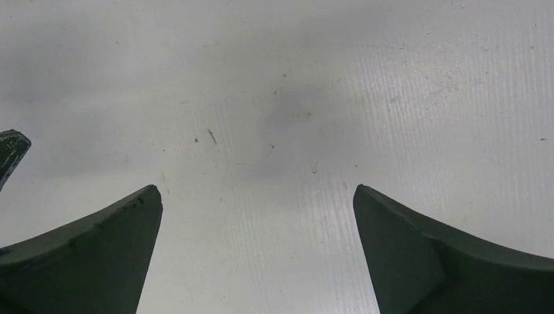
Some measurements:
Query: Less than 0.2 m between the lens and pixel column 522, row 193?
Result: No
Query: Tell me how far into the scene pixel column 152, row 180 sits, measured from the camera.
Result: The depth is 0.328 m.
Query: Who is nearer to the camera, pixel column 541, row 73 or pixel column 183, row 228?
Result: That would be pixel column 541, row 73.
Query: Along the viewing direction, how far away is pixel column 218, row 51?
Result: It's 0.297 m away.
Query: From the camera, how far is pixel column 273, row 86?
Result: Pixel column 273, row 86 sits about 0.296 m away.
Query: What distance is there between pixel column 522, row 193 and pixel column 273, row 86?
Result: Straight line: 0.233 m.
